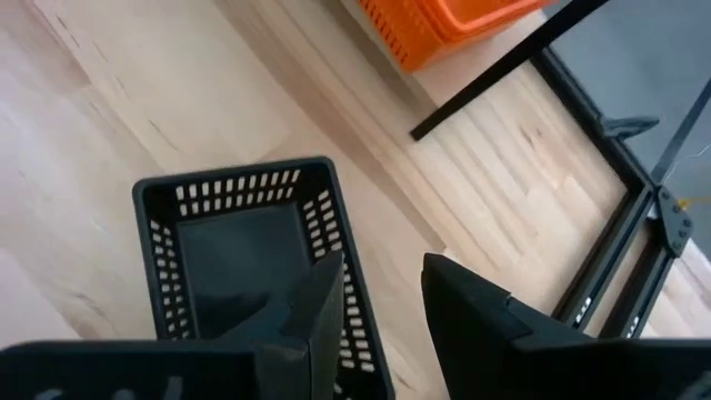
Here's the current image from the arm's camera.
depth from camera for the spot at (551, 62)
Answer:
Looks like 15.9 in.
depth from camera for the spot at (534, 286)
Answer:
Looks like 13.1 in.
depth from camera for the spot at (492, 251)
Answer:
Looks like 12.8 in.
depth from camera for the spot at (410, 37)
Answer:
Looks like 9.9 in.
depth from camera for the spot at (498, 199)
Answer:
Looks like 13.5 in.
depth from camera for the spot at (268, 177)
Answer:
Looks like 8.8 in.
